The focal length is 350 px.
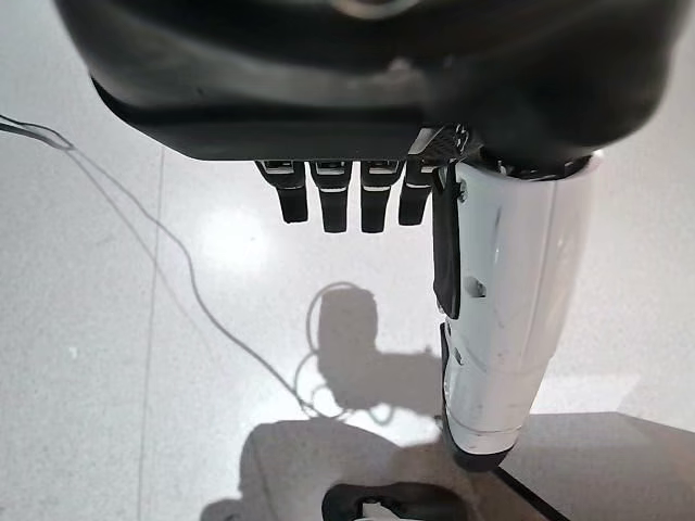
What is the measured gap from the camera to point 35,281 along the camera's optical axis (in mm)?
522

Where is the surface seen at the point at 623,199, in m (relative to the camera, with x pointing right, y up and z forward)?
(0.426, 0.091, 0.559)

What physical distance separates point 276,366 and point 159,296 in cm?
20.2

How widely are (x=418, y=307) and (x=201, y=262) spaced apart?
0.332 meters

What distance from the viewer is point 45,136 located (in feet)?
1.964

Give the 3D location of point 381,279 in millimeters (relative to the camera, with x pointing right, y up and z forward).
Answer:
(38, -35, 527)

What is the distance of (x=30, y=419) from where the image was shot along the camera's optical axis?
1.522 feet

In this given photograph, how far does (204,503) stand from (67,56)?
0.792 meters

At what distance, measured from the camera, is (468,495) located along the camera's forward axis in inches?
17.38

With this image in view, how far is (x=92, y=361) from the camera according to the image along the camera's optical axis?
487 mm

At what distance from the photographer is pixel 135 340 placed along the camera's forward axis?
0.496 metres

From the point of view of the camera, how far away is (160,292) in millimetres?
517

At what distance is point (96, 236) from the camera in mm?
543

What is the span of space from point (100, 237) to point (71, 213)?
0.226 ft

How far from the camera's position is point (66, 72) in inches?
25.20

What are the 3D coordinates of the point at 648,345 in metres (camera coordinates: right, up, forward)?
(0.413, -0.126, 0.496)

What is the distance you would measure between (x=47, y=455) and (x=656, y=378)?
0.818m

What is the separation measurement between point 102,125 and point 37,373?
40.6 cm
